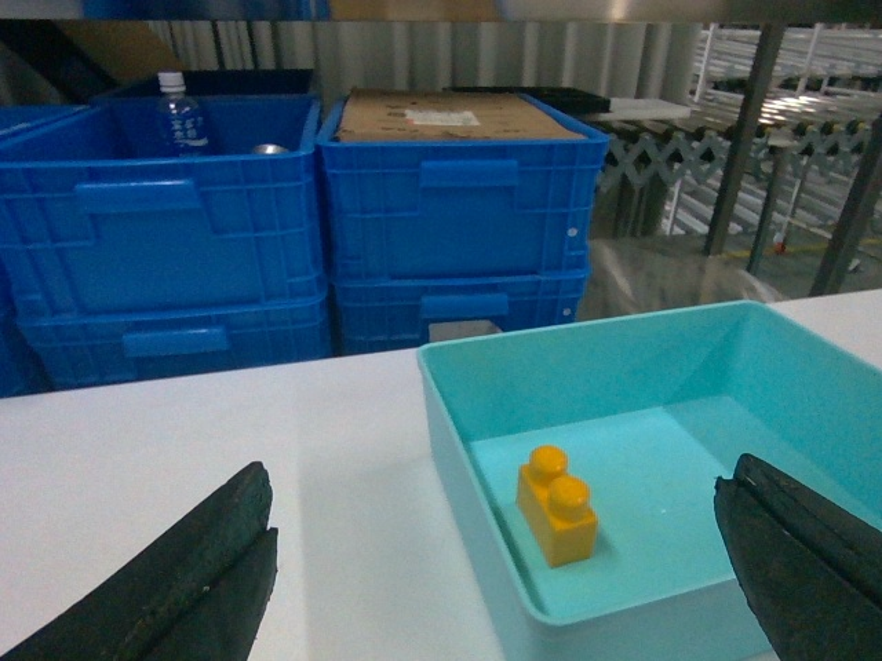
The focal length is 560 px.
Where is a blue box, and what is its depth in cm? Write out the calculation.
Position in the image: (455, 207)
Edges: (328, 192), (594, 184)
Apparent size = sqrt((594 - 328)**2 + (192 - 184)**2) = 266 px
Real size ~ 29.7 cm
Distance from the camera = focal length * real size / apparent size = 560 * 29.7 / 266 = 62.5 cm
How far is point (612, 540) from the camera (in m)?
0.387
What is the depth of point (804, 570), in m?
0.078
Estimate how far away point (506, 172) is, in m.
0.593
